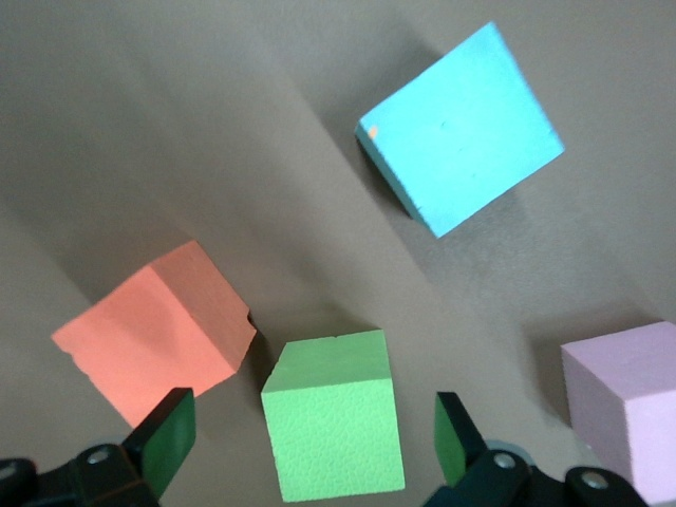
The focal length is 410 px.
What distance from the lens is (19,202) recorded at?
0.225 m

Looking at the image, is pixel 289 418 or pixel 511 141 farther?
pixel 289 418

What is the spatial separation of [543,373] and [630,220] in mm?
100

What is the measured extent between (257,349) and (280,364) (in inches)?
1.53

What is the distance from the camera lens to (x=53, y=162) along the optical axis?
0.221 meters

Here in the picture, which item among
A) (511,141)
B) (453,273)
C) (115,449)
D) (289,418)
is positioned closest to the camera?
(115,449)

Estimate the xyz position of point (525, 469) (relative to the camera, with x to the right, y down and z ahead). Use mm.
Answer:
(46, 53, 102)

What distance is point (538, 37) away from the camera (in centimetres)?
20.5

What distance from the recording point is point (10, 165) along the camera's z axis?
22.1cm

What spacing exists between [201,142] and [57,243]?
102 millimetres

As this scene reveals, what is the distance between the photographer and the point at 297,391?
178mm

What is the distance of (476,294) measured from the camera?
235 millimetres

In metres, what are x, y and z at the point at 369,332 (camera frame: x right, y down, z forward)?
(0.016, 0.043, 0.239)

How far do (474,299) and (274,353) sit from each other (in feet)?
0.399

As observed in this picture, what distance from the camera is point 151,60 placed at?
8.26 inches

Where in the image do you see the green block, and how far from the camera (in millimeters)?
(333, 427), 179 millimeters

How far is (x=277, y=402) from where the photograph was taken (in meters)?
0.180

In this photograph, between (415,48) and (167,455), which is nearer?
(167,455)
